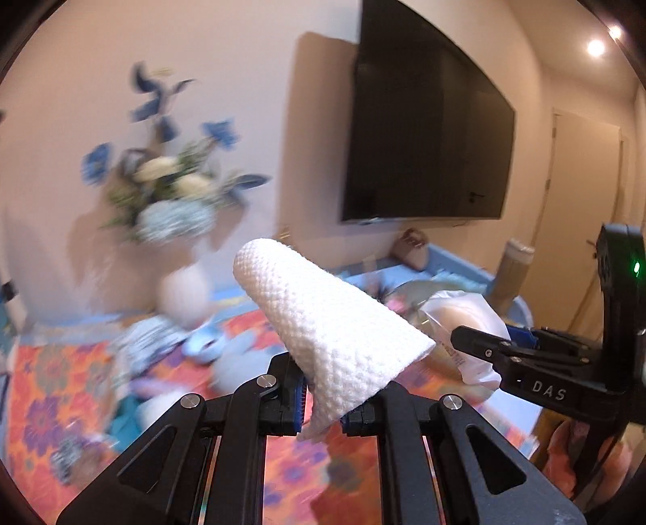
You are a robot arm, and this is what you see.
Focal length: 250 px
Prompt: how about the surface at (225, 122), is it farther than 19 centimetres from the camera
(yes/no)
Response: yes

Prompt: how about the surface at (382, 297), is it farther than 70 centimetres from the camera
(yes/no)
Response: no

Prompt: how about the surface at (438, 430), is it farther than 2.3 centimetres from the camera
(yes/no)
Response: yes

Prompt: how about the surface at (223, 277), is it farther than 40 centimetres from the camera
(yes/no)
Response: yes

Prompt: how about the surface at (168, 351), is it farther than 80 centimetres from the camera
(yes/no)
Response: no

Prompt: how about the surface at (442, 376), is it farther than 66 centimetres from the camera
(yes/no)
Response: no

